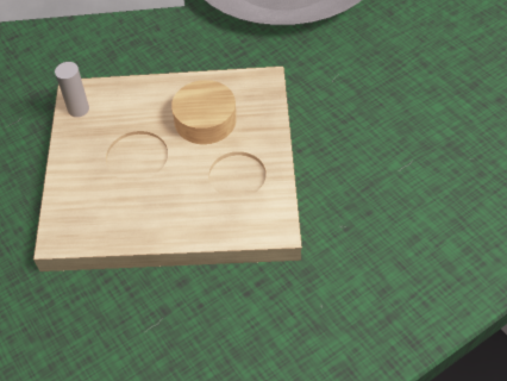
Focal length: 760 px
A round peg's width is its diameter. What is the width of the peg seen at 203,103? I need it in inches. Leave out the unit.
2
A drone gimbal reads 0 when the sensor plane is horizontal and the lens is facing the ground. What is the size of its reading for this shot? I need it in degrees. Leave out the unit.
35
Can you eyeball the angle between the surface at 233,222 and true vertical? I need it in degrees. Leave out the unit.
90
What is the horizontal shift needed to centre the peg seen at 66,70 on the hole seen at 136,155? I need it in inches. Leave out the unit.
3
